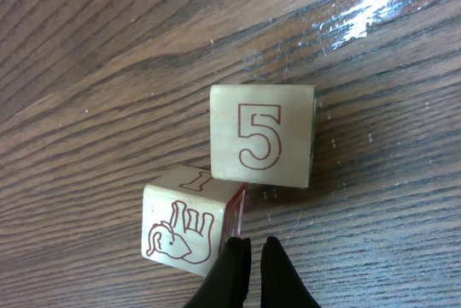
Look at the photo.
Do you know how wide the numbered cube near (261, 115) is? 3.0 cm
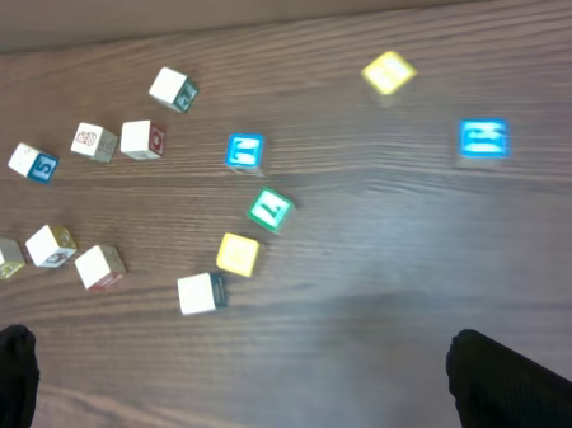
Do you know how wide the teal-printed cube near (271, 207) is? 2.9 cm
